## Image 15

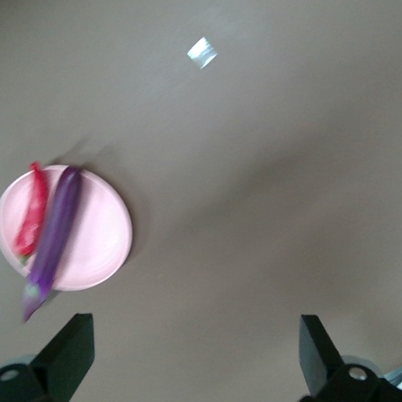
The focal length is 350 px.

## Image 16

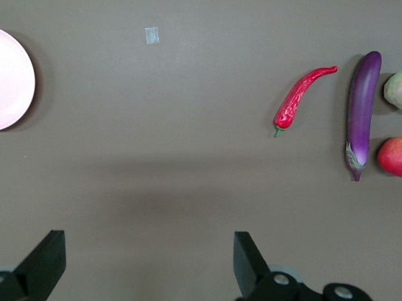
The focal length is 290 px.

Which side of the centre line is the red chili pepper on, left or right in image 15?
left
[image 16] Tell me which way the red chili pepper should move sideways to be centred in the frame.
left
